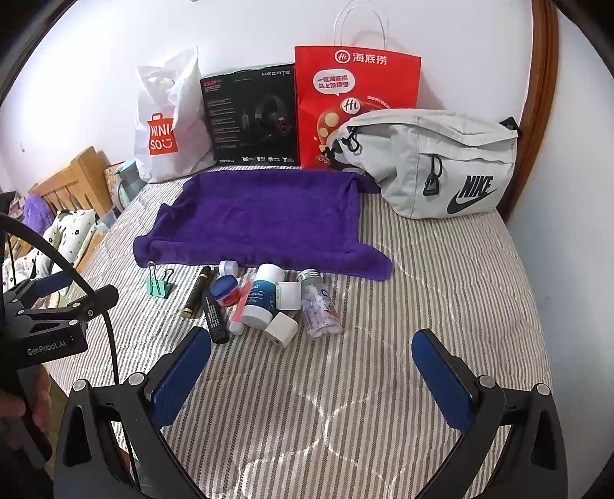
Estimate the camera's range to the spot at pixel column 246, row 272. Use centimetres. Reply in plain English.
I'd say 32.4 centimeters.
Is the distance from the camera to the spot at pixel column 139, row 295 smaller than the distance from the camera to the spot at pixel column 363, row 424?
no
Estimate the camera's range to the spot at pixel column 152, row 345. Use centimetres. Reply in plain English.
I'd say 24.9 centimeters.
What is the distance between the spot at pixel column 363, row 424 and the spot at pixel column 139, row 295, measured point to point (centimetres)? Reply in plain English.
approx 36.1 centimeters
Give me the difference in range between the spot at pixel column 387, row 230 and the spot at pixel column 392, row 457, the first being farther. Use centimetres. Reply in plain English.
The gap is 20.4 centimeters.
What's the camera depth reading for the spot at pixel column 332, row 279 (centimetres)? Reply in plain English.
Maybe 31.3 centimeters.
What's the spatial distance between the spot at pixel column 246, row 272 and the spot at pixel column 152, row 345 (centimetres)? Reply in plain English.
Somewhere around 17.2 centimeters.
